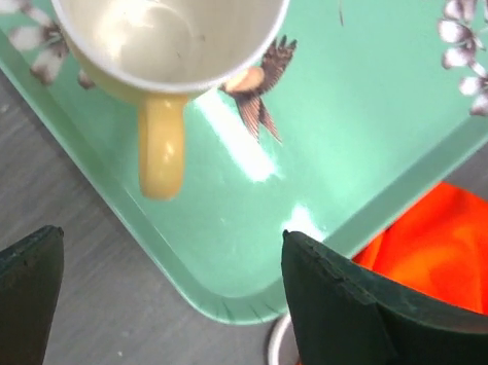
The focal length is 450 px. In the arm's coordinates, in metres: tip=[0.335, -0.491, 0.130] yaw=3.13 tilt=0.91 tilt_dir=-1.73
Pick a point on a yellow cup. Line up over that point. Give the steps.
Yellow cup: at (170, 5)
Spot straight below the gripper: (141, 220)
Error right in the image ≈ 0.015 m
Error up in the image ≈ 0.116 m
Image right, in the arm's axes = (cos(yaw), sin(yaw)) = (cos(3.13), sin(3.13)) = (-1.000, 0.012)
Image up, in the arm's axes = (-sin(yaw), cos(yaw)) = (-0.012, -1.000)
Move = error right · image right + error up · image up = 0.015 · (-1.000, 0.012) + 0.116 · (-0.012, -1.000) = (-0.016, -0.116) m
Target = tip + move = (0.335, -0.491) + (-0.016, -0.116) = (0.319, -0.607) m
Length of the move = √((-0.016)² + (-0.116)²) = 0.117 m
Already lined up (within 0.02 m)? 0.117 ≥ 0.02, so no
